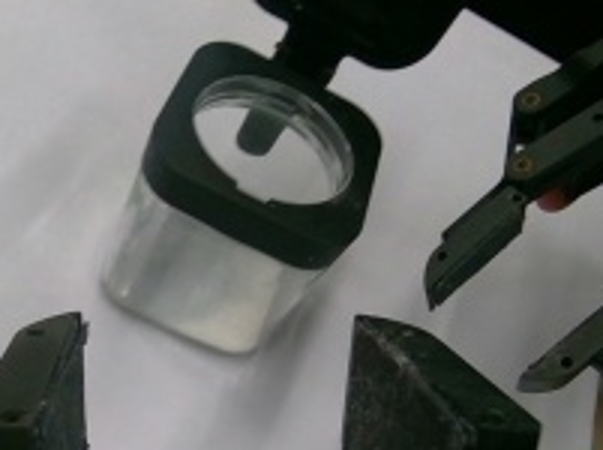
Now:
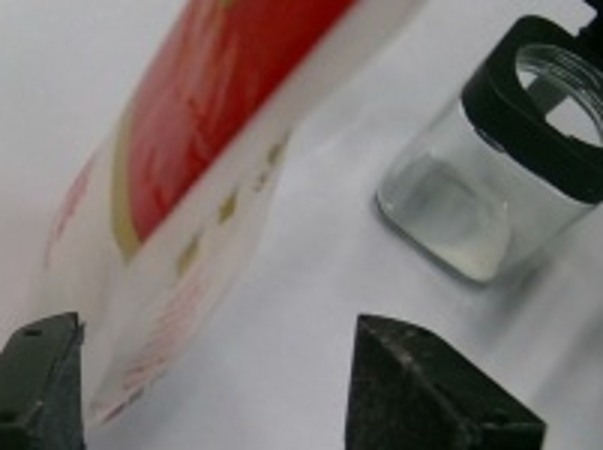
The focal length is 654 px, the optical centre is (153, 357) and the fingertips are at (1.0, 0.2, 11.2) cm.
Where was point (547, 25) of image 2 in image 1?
[233, 50]
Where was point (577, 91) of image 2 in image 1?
[291, 118]
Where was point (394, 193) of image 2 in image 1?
[121, 275]
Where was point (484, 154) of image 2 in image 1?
[193, 232]
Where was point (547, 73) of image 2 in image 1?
[254, 103]
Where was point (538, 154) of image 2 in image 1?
[248, 226]
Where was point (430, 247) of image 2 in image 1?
[175, 326]
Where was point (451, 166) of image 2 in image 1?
[168, 244]
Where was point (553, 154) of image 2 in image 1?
[262, 225]
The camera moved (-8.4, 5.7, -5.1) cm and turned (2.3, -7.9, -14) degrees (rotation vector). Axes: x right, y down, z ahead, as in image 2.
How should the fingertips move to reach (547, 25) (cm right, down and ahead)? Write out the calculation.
In image 1: (233, 50)
Lens distortion: small
Corrected for the turn = (233, 50) rotated by (-2.3, 7.9, 14) degrees = (395, 111)
Parallax in x = 395 - 547 = -152 px
Pixels from centre = 395 - 153 = 242 px
Depth = (focal length * move right - pixels from centre * move ahead) / parallax = (654 * (-8.4) - 242 * (-5.1)) / (-152) = (-5493.6 - (-1234.2)) / (-152) = -4259.4 / (-152) = 28.0 cm
Right of the camera ≈ 17.1 cm
Down from the camera ≈ -14.4 cm
Offset = (right, down, depth) - fingertips = (17.1, -14.4, 28.0) - (1.0, 0.2, 11.2) = (16.1, -14.6, 16.8) cm
Between the fingers? no
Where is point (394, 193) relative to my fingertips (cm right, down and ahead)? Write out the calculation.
In image 1: (121, 275)
Lens distortion: small
Corrected for the turn = (121, 275) rotated by (-2.3, 7.9, 14) degrees = (228, 307)
Parallax in x = 228 - 394 = -166 px
Pixels from centre = 228 - 153 = 75 px
Depth = (focal length * move right - pixels from centre * move ahead) / parallax = (654 * (-8.4) - 75 * (-5.1)) / (-166) = (-5493.6 - (-382.5)) / (-166) = -5111.1 / (-166) = 30.8 cm
Right of the camera = (x - centre x) * depth / focal length = (394 - 153) * 30.8 / 654 = 11.3 cm
Down from the camera = (y - centre y) * depth / focal length = (193 - 357) * 30.8 / 654 = -7.7 cm
Offset = (right, down, depth) - fingertips = (11.3, -7.7, 30.8) - (1.0, 0.2, 11.2) = (10.3, -7.9, 19.6) cm
Between the fingers? no
